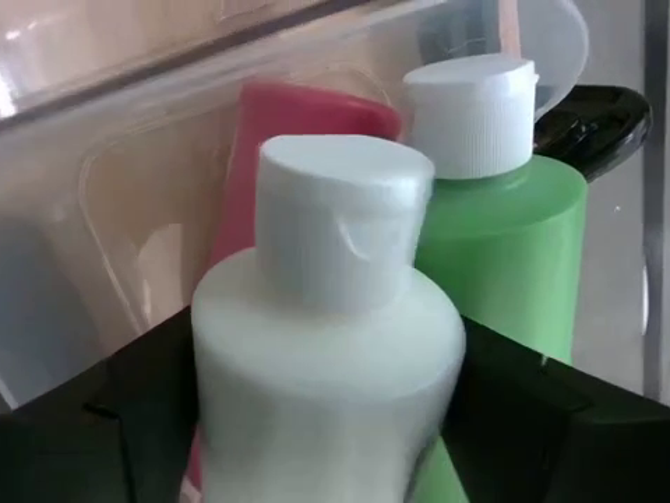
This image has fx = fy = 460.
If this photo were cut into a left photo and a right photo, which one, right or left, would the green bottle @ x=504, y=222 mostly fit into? right
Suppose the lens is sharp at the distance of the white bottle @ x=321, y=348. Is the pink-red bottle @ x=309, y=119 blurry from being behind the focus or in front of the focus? behind the focus
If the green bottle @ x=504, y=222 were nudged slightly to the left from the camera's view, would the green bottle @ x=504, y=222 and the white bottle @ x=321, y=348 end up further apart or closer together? closer together
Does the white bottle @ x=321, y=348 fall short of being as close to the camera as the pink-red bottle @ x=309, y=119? no
